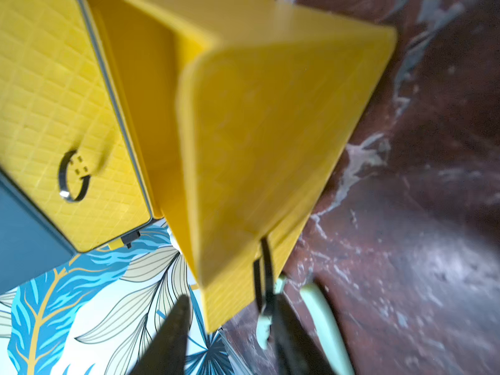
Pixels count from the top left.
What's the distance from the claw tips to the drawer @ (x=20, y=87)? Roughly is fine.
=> Around 6 inches, I'd say.
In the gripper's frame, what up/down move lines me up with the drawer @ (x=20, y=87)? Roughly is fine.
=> Shift 3 inches up.
